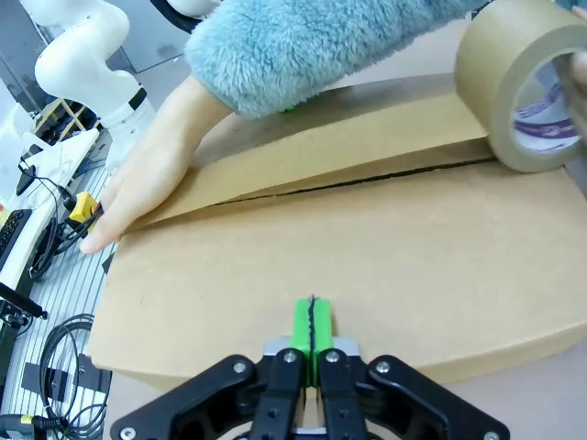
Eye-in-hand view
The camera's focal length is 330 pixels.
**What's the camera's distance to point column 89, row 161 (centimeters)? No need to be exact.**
87

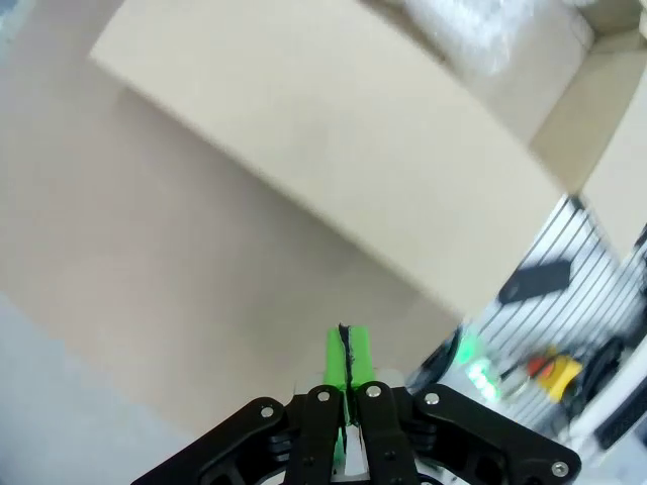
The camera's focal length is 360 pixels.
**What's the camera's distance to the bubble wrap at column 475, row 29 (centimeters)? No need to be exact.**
25

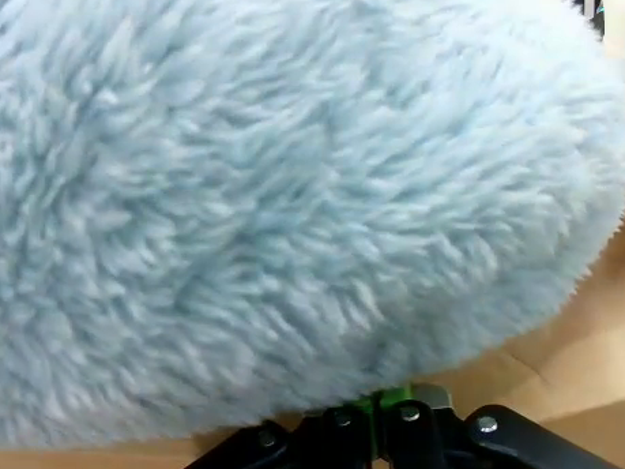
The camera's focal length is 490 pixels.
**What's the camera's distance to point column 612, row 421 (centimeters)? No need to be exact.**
14

